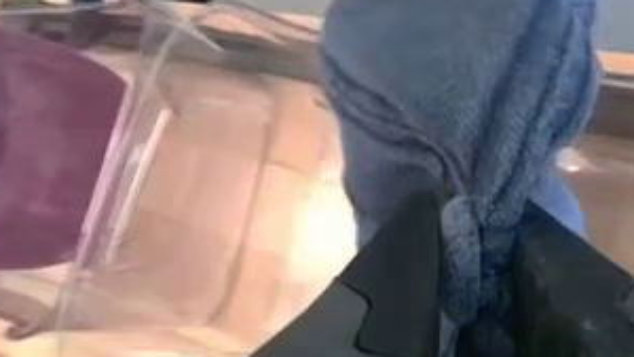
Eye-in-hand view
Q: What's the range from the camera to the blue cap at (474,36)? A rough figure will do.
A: 102 mm
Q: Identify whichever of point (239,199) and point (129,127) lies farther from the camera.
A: point (239,199)
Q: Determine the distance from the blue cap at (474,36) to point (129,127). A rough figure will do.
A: 237 mm
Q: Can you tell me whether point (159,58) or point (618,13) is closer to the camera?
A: point (159,58)
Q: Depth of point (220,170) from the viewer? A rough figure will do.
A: 421 mm
